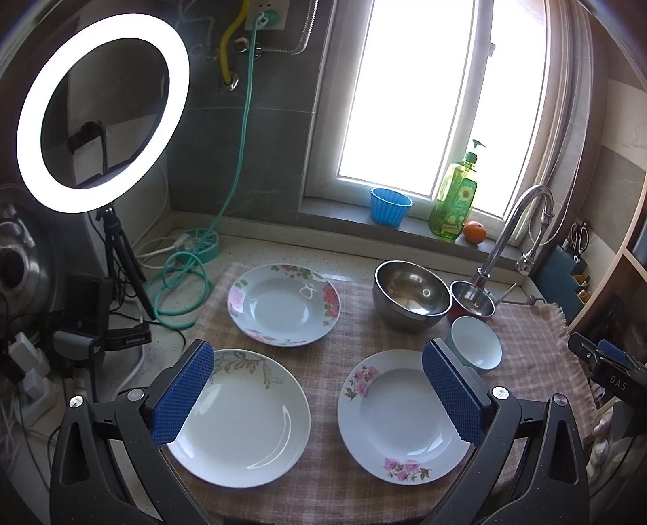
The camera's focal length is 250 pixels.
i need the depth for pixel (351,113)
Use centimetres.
It's 55.3 cm away.
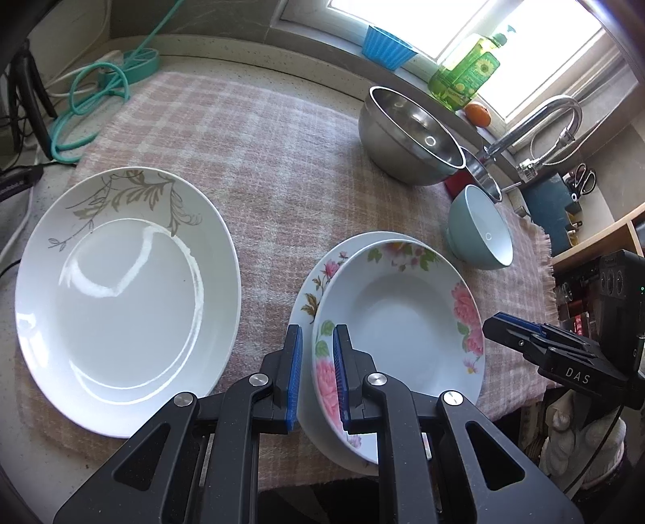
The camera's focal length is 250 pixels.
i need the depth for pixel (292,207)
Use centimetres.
It's 21.1 cm away.
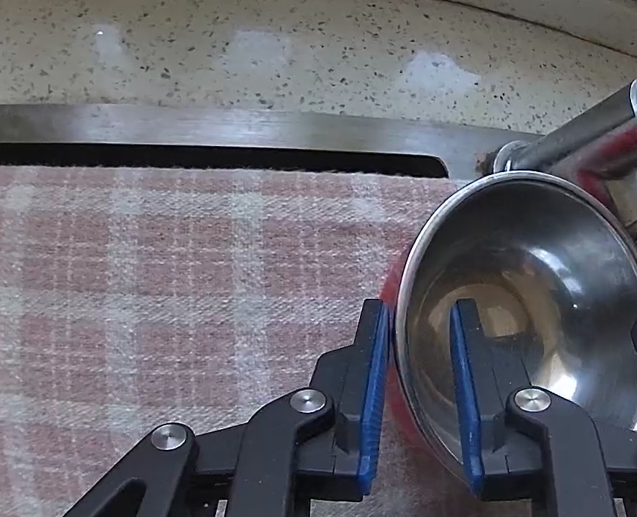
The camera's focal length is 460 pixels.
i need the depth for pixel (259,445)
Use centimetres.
It's 7.5 cm away.
